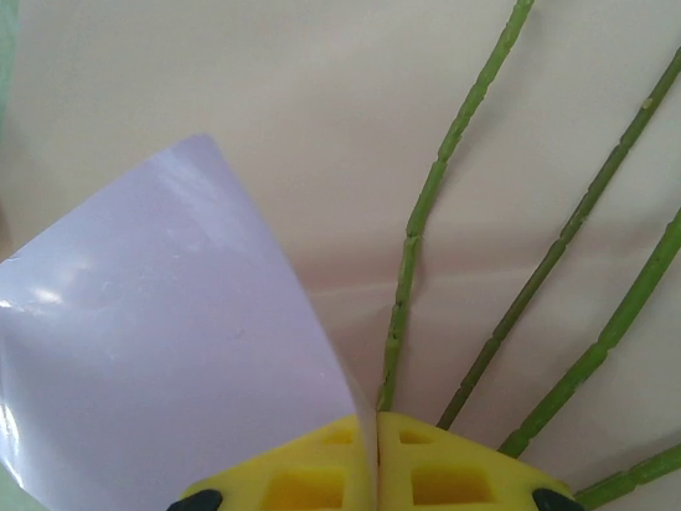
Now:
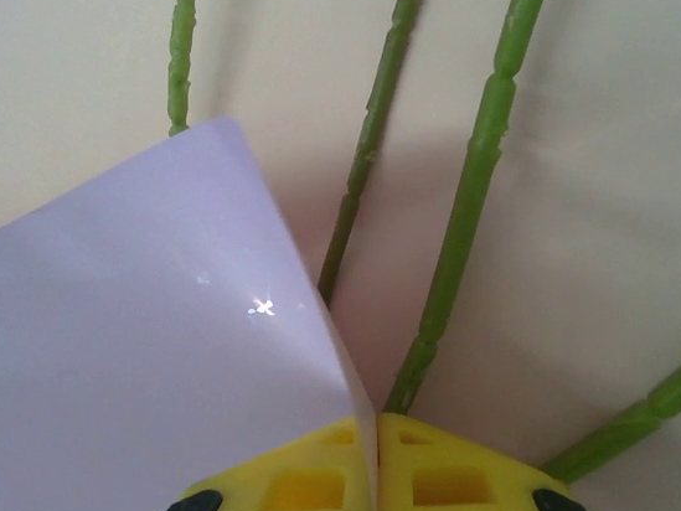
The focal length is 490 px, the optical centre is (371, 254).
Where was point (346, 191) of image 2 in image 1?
[565, 230]
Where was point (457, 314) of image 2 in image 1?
[631, 331]
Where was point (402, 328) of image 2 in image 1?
[585, 332]
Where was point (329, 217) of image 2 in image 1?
[546, 243]
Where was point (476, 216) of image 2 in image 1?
[664, 270]
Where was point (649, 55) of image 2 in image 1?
out of view
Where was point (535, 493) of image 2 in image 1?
on the gripper
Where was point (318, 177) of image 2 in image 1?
[544, 214]
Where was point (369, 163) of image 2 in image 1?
[590, 216]
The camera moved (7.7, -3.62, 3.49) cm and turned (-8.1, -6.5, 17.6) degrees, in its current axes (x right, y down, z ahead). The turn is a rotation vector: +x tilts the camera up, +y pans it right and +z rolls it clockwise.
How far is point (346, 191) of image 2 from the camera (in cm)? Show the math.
In image 1: (565, 230)
Lens distortion: small
With the camera's turn undone = (565, 230) rotated by (8.1, 6.5, -17.6) degrees = (609, 86)
Parallax in x = 609 - 346 = 263 px
Pixels from centre = 609 - 371 = 238 px
Depth = (focal length · move right - pixels from centre · move ahead) / parallax = (490 · 7.7 - 238 · 3.49) / 263 = (3773 - 830.62) / 263 = 2942.38 / 263 = 11.2 cm
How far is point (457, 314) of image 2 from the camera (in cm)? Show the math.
In image 1: (631, 331)
Lens distortion: small
With the camera's turn undone = (631, 331) rotated by (8.1, 6.5, -17.6) degrees = (708, 168)
Parallax in x = 708 - 457 = 251 px
Pixels from centre = 708 - 371 = 337 px
Depth = (focal length · move right - pixels from centre · move ahead) / parallax = (490 · 7.7 - 337 · 3.49) / 251 = (3773 - 1176.13) / 251 = 2596.87 / 251 = 10.3 cm
